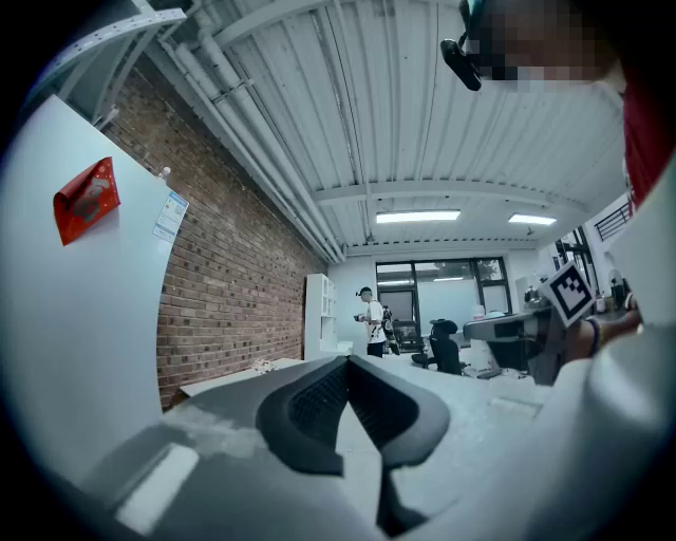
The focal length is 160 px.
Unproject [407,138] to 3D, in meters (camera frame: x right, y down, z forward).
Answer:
(0.664, -1.394, 1.269)

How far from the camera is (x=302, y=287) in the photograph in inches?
95.64

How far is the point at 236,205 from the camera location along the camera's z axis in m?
1.173

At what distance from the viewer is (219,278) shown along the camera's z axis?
1.016 metres

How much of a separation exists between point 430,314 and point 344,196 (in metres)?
3.080

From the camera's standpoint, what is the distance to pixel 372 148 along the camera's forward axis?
1426 millimetres

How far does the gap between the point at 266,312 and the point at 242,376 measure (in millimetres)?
690

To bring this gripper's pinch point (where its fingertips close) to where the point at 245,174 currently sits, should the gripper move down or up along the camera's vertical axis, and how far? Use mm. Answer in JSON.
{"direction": "up", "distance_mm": 1026}

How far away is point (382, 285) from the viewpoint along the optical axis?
3703mm

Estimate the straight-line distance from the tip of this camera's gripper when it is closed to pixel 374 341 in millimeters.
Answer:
2494

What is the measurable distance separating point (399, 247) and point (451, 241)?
4.075ft

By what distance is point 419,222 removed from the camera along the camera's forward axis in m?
2.677

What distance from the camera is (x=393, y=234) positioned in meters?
3.128

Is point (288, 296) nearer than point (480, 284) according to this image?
Yes

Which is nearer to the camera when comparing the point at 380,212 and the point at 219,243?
the point at 219,243

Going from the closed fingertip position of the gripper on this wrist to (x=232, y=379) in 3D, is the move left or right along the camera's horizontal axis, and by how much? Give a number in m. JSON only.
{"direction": "left", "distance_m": 0.796}

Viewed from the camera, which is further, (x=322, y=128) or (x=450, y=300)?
(x=450, y=300)

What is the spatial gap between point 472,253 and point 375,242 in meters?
2.392

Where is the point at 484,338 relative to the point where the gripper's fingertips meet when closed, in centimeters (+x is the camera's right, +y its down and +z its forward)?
(20.2, 4.1, 7.0)

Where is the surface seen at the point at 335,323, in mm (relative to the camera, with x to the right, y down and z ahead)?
(-137, 976, 3085)

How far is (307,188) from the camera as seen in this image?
202.5 centimetres

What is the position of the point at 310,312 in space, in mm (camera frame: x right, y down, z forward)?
(-477, 554, 2298)

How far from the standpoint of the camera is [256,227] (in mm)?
1449

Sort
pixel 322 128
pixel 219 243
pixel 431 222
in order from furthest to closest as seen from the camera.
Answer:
pixel 431 222 → pixel 322 128 → pixel 219 243

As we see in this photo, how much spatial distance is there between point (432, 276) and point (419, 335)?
1.418m

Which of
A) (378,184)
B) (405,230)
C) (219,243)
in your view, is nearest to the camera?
(219,243)

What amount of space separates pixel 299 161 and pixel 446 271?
12.337ft
